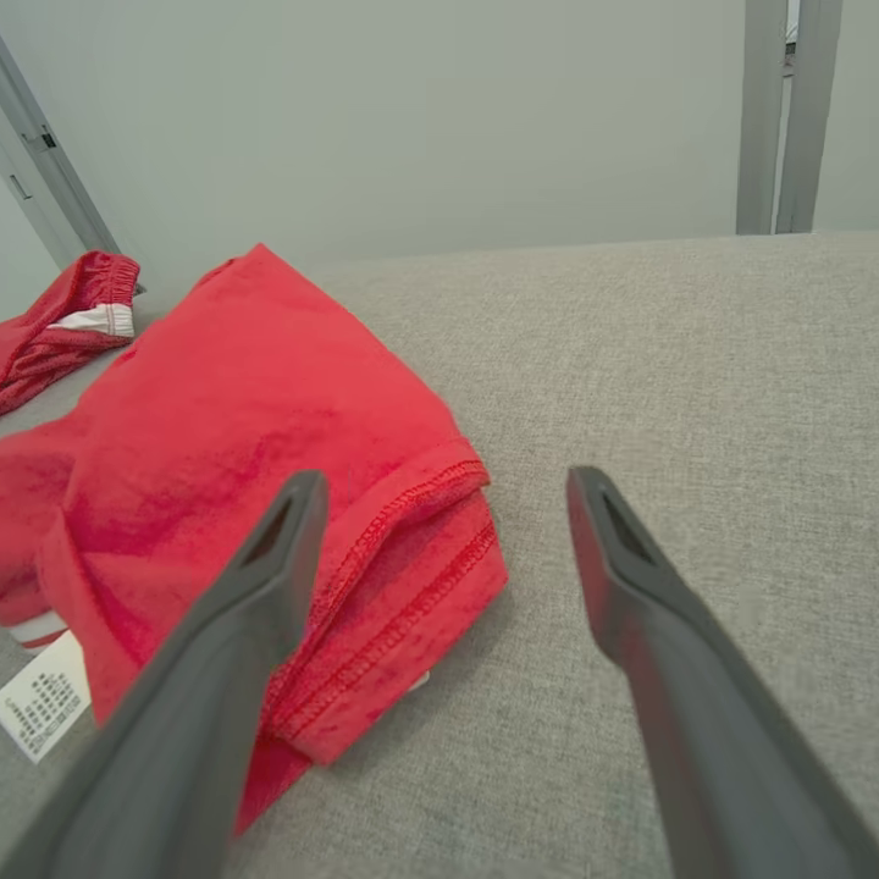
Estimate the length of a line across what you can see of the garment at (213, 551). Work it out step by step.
Actual span ≈ 14.9 cm
Edge pixels: (89, 676), (402, 364)
Span in pixels = sqrt((402 - 89)^2 + (676 - 364)^2) = 442 px
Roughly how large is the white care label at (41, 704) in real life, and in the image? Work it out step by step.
Actual span ≈ 2.9 cm
Edge pixels: (8, 734), (83, 666)
Span in pixels = sqrt((83 - 8)^2 + (734 - 666)^2) = 101 px
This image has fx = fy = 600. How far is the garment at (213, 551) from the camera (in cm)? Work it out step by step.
Distance from the camera = focal length * actual span / span in pixels = 600 * 14.9 / 442 = 20.2 cm
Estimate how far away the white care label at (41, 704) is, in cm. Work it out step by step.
Distance from the camera = focal length * actual span / span in pixels = 600 * 2.9 / 101 = 17.2 cm
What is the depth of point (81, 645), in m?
0.185
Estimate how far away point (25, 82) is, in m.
0.863
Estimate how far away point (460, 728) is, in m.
0.175
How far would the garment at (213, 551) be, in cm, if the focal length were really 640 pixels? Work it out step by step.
Distance from the camera = focal length * actual span / span in pixels = 640 * 14.9 / 442 = 21.6 cm
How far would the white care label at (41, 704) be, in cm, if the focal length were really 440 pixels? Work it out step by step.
Distance from the camera = focal length * actual span / span in pixels = 440 * 2.9 / 101 = 12.6 cm
